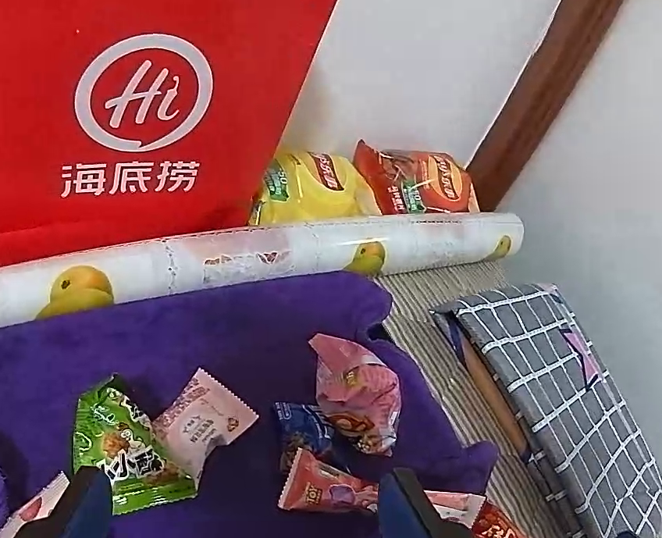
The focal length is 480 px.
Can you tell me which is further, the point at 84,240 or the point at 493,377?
the point at 493,377

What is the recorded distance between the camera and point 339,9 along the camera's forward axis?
1.433ft

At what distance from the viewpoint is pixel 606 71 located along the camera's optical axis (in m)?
0.584

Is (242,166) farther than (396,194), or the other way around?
(396,194)

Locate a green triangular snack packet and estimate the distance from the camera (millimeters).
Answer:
(128,448), 221 millimeters

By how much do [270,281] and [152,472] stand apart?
0.178m

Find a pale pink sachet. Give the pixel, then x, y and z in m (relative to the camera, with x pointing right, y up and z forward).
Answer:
(202, 422), at (-0.076, -0.091, 0.269)

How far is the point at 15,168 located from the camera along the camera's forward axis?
245 mm

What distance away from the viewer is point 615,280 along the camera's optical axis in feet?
2.065

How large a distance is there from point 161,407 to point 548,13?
709 mm

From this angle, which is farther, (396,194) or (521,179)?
(521,179)

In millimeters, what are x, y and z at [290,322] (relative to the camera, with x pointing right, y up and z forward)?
(-32, -41, 371)

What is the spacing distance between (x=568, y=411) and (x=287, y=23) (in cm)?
43.8

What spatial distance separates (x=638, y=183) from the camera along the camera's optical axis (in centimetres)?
58.2

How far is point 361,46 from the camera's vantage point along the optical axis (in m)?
0.486

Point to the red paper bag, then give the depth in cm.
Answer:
[128, 82], 24.7 cm

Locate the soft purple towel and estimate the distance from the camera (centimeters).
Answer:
(174, 511), 24.1 centimeters

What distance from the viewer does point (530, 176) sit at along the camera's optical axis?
0.722 metres

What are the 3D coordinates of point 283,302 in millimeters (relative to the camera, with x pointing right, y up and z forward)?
(-37, -26, 370)

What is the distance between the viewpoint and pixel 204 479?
0.865 feet

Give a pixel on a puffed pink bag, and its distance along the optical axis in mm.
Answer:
(354, 395), 283 mm

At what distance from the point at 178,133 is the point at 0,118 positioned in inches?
4.54
